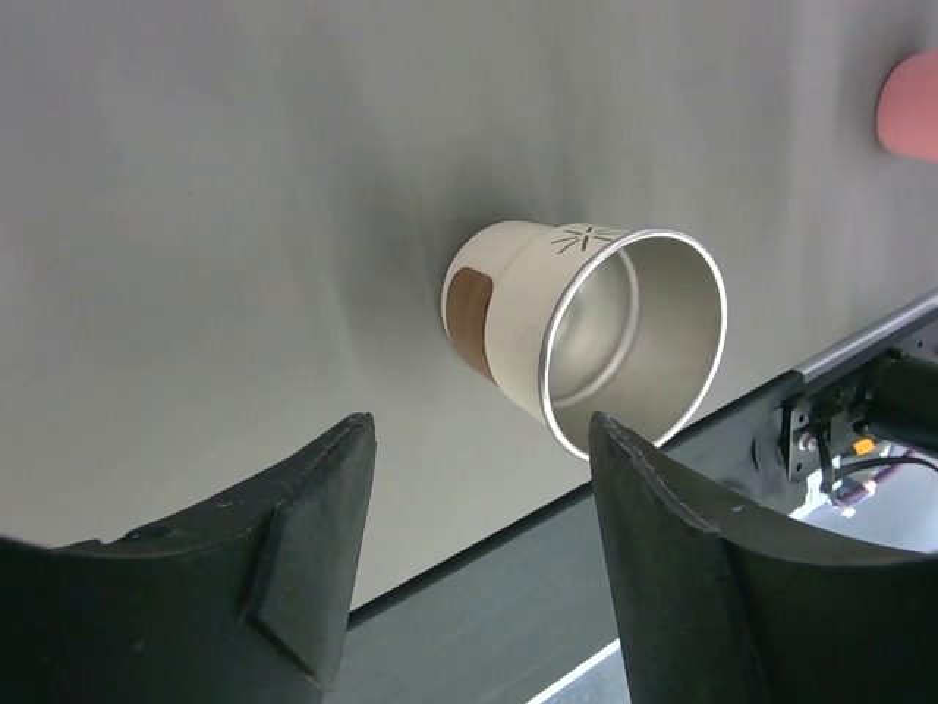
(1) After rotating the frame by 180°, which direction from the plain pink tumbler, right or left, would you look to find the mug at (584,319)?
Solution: right
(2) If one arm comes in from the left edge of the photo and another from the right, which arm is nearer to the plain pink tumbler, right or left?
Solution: right
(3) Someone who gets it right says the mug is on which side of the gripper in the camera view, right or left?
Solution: right
